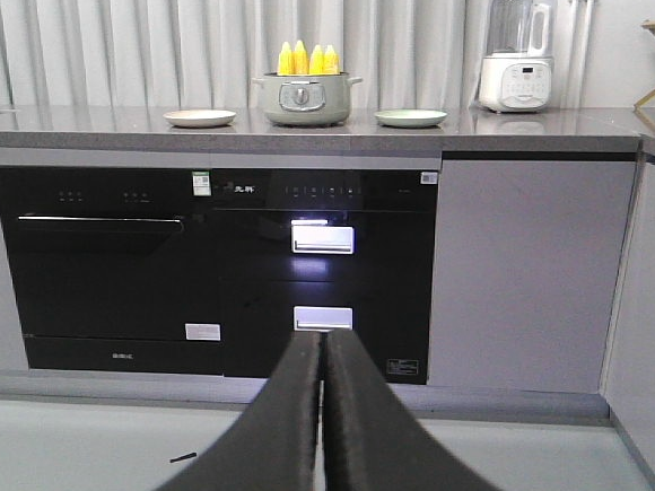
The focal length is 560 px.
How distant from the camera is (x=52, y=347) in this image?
65.66 inches

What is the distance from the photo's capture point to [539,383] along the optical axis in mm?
1590

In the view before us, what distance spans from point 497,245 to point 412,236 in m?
0.217

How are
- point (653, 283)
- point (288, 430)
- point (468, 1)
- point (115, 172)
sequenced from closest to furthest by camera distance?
point (288, 430) → point (653, 283) → point (115, 172) → point (468, 1)

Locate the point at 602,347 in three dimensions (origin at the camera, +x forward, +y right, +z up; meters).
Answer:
(1.534, 0.742, -0.274)

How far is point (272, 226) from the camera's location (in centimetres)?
148.5

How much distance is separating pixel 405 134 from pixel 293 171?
0.977 feet

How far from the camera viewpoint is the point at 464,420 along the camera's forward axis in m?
1.630

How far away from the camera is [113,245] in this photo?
153.5cm

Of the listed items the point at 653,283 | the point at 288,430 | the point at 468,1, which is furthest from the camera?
the point at 468,1

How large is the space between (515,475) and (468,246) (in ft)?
1.903

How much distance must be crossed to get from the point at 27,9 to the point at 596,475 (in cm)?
231.5

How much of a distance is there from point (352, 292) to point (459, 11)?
1009 mm

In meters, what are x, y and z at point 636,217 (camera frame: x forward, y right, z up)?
(1.369, 0.748, 0.069)

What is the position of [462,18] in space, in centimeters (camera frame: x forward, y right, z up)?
(184.2, 44.5, 74.9)

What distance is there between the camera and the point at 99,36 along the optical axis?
1972 millimetres

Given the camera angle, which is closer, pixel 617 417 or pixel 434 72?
pixel 617 417

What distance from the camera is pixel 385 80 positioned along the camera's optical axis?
195.2cm

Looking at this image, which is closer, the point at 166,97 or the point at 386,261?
the point at 386,261

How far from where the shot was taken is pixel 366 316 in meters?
1.560

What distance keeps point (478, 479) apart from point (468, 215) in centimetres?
140.6

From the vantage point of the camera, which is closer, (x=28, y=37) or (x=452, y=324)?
(x=452, y=324)

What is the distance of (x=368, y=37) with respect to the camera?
73.74 inches
